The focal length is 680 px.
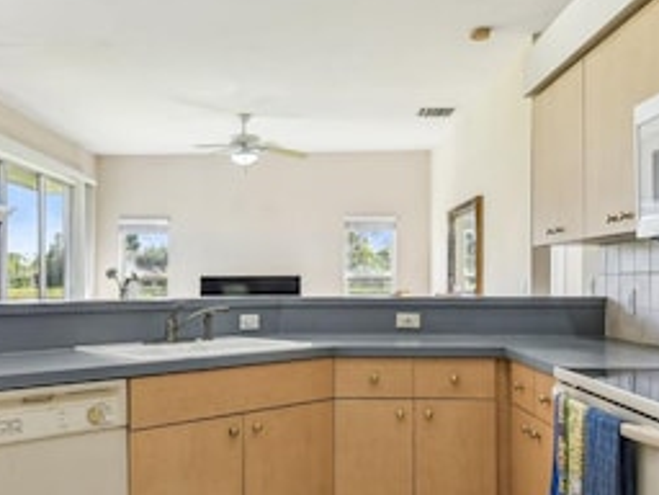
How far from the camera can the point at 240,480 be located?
239 cm

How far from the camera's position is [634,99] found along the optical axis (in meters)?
2.35

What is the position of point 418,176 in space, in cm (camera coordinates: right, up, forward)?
(100, 81, 811)

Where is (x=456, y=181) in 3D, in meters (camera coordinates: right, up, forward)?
(1.19, 0.61, 6.66)

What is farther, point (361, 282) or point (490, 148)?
point (361, 282)

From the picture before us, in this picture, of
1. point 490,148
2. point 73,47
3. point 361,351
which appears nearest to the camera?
point 361,351

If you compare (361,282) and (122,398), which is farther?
(361,282)

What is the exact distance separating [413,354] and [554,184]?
99cm

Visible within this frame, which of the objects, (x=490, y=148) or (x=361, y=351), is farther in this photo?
(x=490, y=148)

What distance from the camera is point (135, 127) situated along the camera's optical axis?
6.64 m

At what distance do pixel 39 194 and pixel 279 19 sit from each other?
3.99m

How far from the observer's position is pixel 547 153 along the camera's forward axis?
312 centimetres

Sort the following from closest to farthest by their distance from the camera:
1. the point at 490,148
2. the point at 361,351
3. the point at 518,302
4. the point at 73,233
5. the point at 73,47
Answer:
the point at 361,351 < the point at 518,302 < the point at 73,47 < the point at 490,148 < the point at 73,233

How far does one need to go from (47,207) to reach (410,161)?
414 cm

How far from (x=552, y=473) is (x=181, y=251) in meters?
6.54

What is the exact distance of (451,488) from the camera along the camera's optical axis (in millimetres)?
2690

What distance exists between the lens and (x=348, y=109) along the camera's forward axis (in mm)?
6100

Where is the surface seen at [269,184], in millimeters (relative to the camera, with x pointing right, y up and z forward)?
(-755, 736, 8077)

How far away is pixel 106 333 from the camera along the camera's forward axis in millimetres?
2612

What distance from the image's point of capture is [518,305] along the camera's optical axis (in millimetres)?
3258

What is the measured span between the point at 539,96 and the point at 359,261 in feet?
16.2

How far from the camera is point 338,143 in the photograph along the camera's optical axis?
7.50m

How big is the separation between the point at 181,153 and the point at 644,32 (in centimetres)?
637
